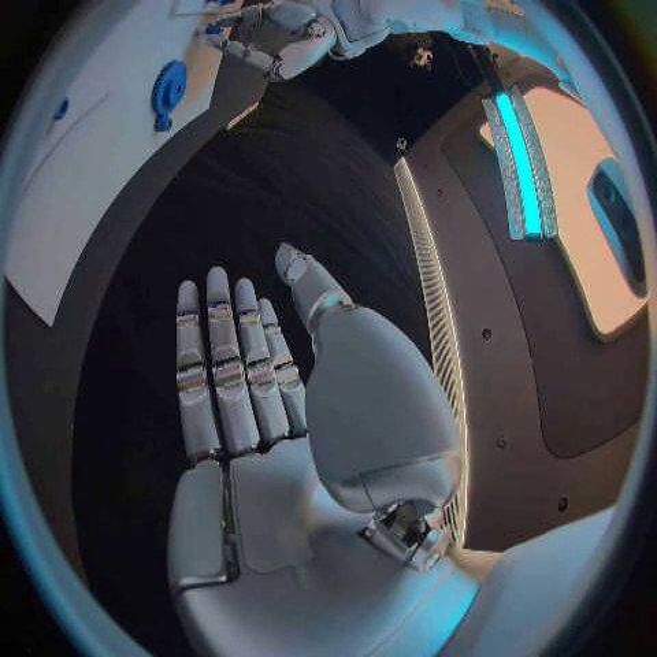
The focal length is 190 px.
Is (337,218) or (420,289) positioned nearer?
(337,218)

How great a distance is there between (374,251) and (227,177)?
99.9cm

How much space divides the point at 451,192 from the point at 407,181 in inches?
26.85

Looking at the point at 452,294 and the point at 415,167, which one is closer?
the point at 452,294

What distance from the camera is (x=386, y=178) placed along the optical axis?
6.120ft

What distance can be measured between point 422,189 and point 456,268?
100.7cm

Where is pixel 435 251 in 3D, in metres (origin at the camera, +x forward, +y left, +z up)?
(1.576, -1.103, 0.613)

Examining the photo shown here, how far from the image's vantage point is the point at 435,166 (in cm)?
165.7

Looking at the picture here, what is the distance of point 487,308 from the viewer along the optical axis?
1.089 metres

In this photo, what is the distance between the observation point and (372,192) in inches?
59.58

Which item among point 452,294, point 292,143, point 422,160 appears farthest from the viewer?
point 422,160

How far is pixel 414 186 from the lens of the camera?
190.5 centimetres

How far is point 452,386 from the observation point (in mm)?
1161

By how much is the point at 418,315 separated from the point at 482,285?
594 mm

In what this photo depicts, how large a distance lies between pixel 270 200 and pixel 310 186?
1.087 feet

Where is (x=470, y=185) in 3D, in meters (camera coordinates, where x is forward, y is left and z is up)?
(1.296, -1.462, 1.151)

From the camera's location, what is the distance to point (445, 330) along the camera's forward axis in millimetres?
1347

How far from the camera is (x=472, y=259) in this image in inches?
49.00

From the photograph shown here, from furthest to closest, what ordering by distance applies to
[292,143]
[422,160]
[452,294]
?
1. [422,160]
2. [452,294]
3. [292,143]

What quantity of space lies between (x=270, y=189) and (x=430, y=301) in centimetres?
147.0

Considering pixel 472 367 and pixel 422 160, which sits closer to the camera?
pixel 472 367

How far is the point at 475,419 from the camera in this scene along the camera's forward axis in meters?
1.007

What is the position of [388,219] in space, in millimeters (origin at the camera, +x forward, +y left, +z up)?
(1544, -588, 809)
